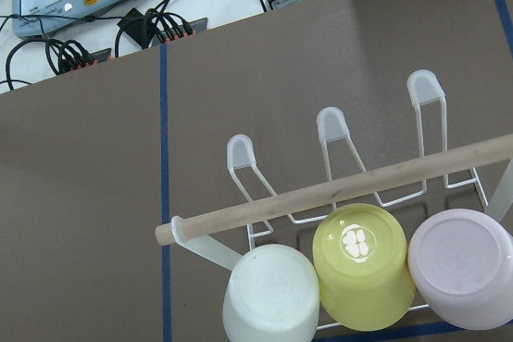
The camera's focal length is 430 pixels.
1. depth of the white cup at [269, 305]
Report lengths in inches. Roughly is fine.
10 inches.
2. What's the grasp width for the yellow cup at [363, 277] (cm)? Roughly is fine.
About 5 centimetres, judging by the image.
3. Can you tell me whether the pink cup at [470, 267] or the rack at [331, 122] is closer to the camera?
That would be the pink cup.
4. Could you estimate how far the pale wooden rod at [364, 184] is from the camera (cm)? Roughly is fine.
It's 25 centimetres away.
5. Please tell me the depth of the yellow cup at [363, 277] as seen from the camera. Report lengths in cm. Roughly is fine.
25 centimetres.
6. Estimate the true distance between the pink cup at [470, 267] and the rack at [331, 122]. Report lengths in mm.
About 128 millimetres, straight-line.
